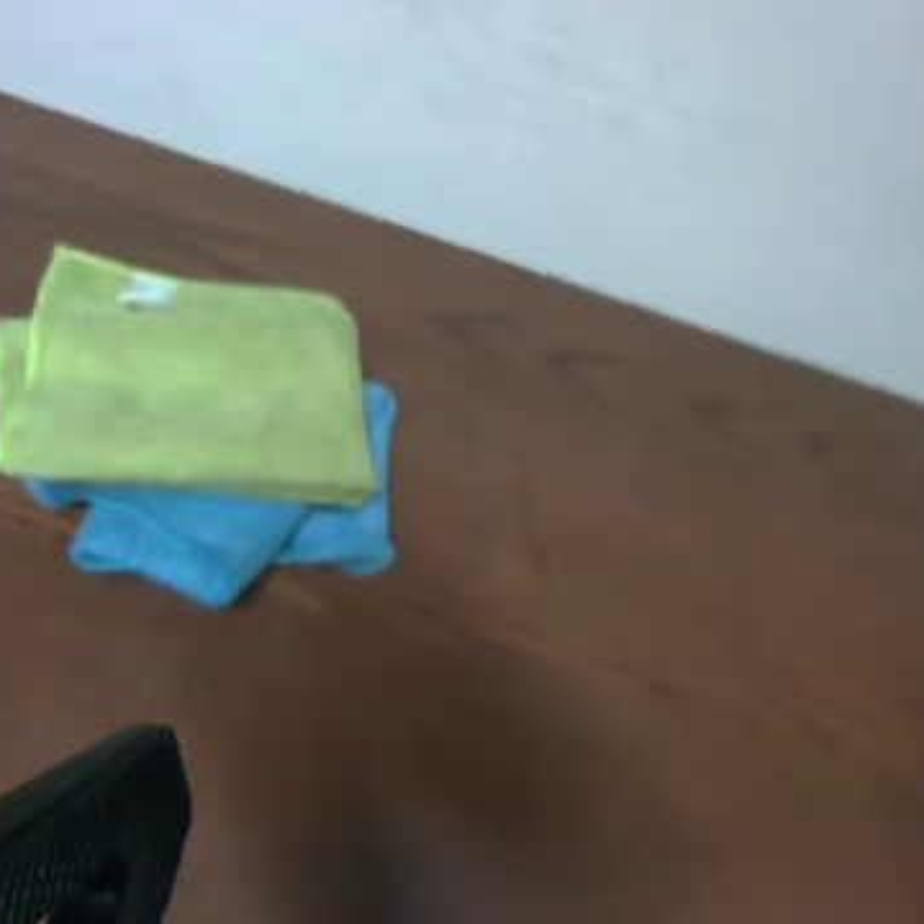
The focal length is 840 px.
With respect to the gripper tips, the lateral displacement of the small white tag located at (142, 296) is 20.2 centimetres left.
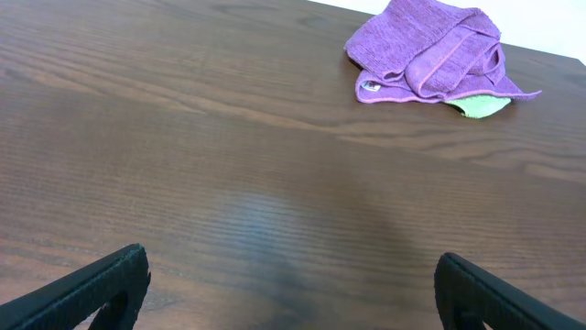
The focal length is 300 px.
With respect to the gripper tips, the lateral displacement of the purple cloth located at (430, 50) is 18.1 centimetres right.
